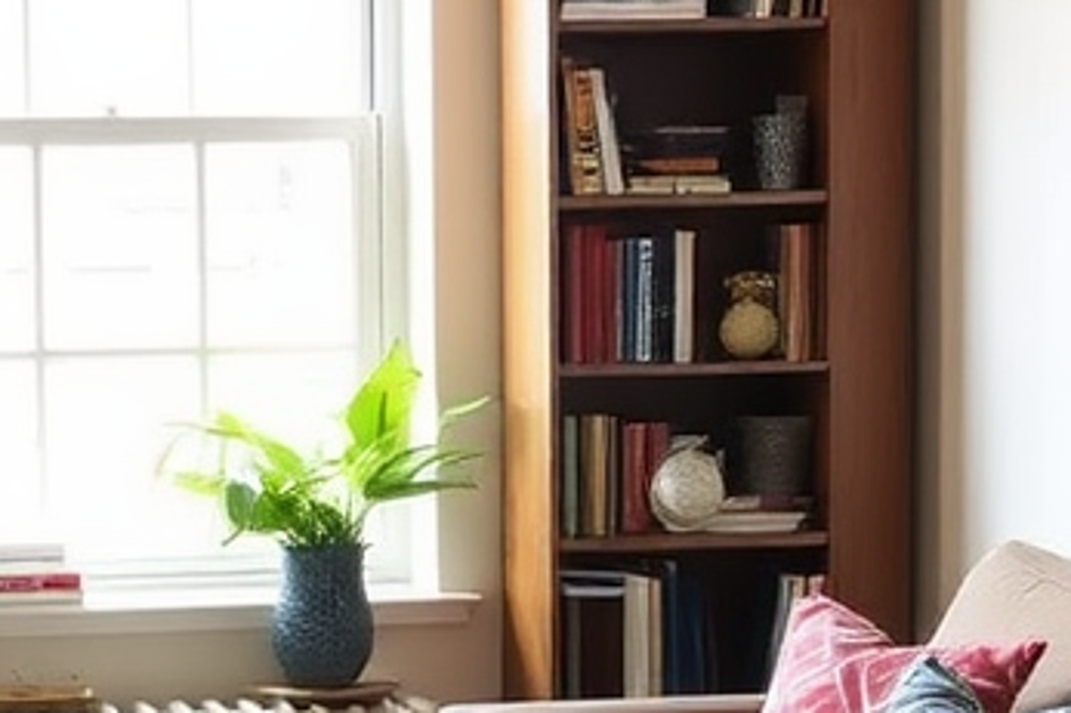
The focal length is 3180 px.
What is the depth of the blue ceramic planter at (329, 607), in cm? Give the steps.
Edges: (323, 540), (323, 695)
Actual size ~ 25.7 cm
Size in pixels = 695 - 540 = 155 px
Depth = focal length * actual size / size in pixels = 3180 * 25.7 / 155 = 527.3 cm
